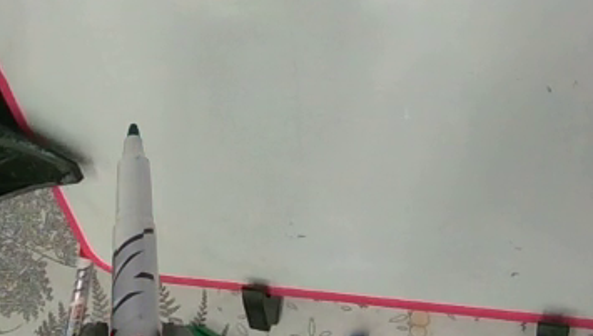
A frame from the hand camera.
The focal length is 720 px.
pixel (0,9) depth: 36 cm
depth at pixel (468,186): 33 cm
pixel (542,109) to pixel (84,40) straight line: 21 cm
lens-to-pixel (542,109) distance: 30 cm
